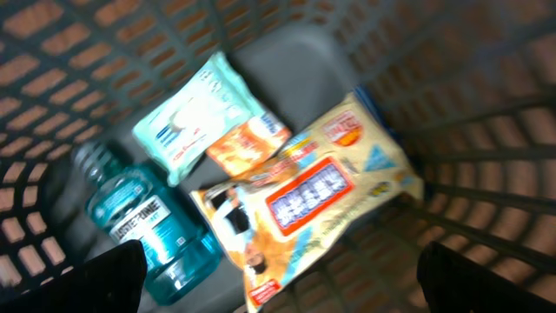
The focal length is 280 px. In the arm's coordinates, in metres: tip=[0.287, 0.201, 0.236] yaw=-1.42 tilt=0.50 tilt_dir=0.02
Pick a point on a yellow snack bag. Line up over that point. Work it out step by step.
Yellow snack bag: pixel (281, 212)
Spot straight below the gripper: (265, 200)
Gap right in the picture ≈ 0.015 m
Gap up in the picture ≈ -0.010 m
Picture right, in the arm's axes = (cos(yaw), sin(yaw)) = (cos(-1.42), sin(-1.42)) = (0.150, -0.989)
Picture up, in the arm's axes = (-sin(yaw), cos(yaw)) = (0.989, 0.150)
Move = gap right · picture right + gap up · picture up = 0.015 · (0.150, -0.989) + (-0.010) · (0.989, 0.150) = (-0.008, -0.016) m
New position = tip + move = (0.287, 0.201) + (-0.008, -0.016) = (0.279, 0.185) m
Length of the move = √((-0.008)² + (-0.016)²) = 0.018 m
Lined up already (within 0.02 m)? 0.018 < 0.02, so yes
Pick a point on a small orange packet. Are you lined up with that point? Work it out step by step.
Small orange packet: pixel (246, 147)
Spot straight below the gripper: (265, 200)
Gap right in the picture ≈ -0.019 m
Gap up in the picture ≈ 0.050 m
Picture right, in the arm's axes = (cos(yaw), sin(yaw)) = (cos(-1.42), sin(-1.42)) = (0.150, -0.989)
Picture up, in the arm's axes = (-sin(yaw), cos(yaw)) = (0.989, 0.150)
Move = gap right · picture right + gap up · picture up = -0.019 · (0.150, -0.989) + 0.050 · (0.989, 0.150) = (0.047, 0.026) m
New position = tip + move = (0.287, 0.201) + (0.047, 0.026) = (0.334, 0.227) m
Length of the move = √(0.047² + 0.026²) = 0.054 m
Lined up (within 0.02 m)? 0.054 ≥ 0.02, so no
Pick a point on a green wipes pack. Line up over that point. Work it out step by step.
Green wipes pack: pixel (213, 104)
Spot straight below the gripper: (265, 200)
Gap right in the picture ≈ -0.050 m
Gap up in the picture ≈ 0.090 m
Picture right, in the arm's axes = (cos(yaw), sin(yaw)) = (cos(-1.42), sin(-1.42)) = (0.150, -0.989)
Picture up, in the arm's axes = (-sin(yaw), cos(yaw)) = (0.989, 0.150)
Move = gap right · picture right + gap up · picture up = -0.050 · (0.150, -0.989) + 0.090 · (0.989, 0.150) = (0.082, 0.063) m
New position = tip + move = (0.287, 0.201) + (0.082, 0.063) = (0.369, 0.264) m
Length of the move = √(0.082² + 0.063²) = 0.103 m
Lined up already (within 0.02 m)? 0.103 ≥ 0.02, so no
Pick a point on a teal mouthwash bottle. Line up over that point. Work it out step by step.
Teal mouthwash bottle: pixel (134, 209)
Spot straight below the gripper: (265, 200)
Gap right in the picture ≈ -0.124 m
Gap up in the picture ≈ -0.010 m
Picture right, in the arm's axes = (cos(yaw), sin(yaw)) = (cos(-1.42), sin(-1.42)) = (0.150, -0.989)
Picture up, in the arm's axes = (-sin(yaw), cos(yaw)) = (0.989, 0.150)
Move = gap right · picture right + gap up · picture up = -0.124 · (0.150, -0.989) + (-0.010) · (0.989, 0.150) = (-0.028, 0.121) m
New position = tip + move = (0.287, 0.201) + (-0.028, 0.121) = (0.259, 0.322) m
Length of the move = √((-0.028)² + 0.121²) = 0.124 m
Lined up already (within 0.02 m)? 0.124 ≥ 0.02, so no
